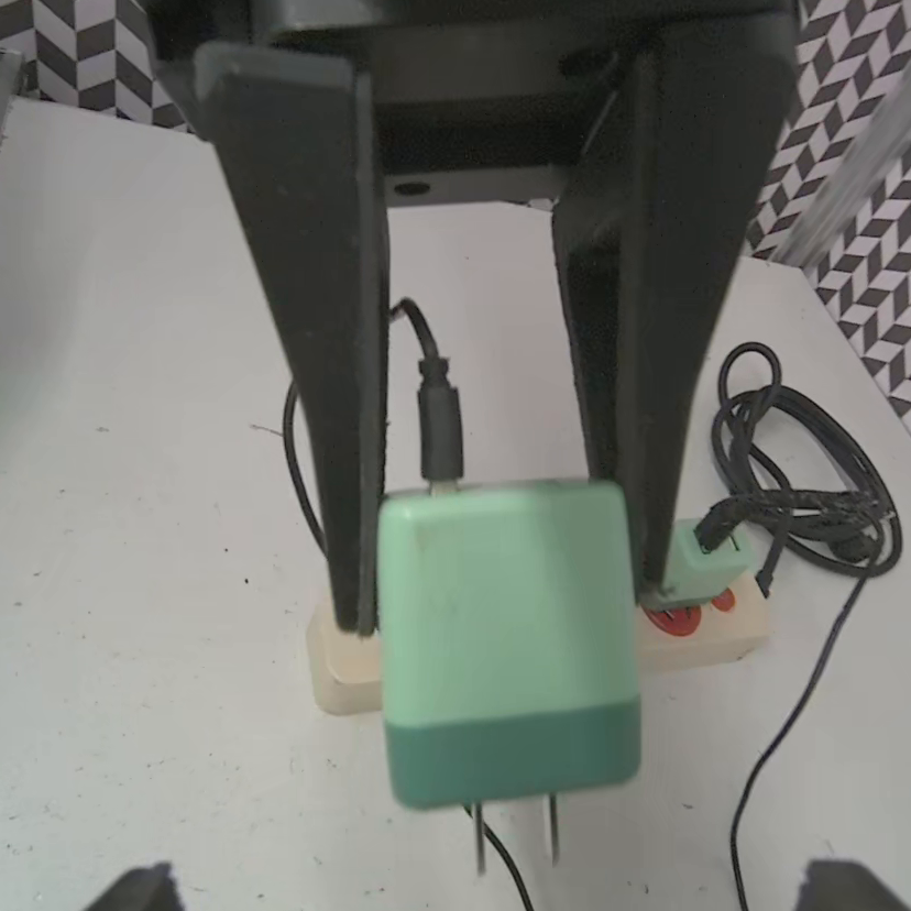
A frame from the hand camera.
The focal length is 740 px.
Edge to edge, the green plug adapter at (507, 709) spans 3.6cm.
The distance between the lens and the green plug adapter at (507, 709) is 10.4cm.
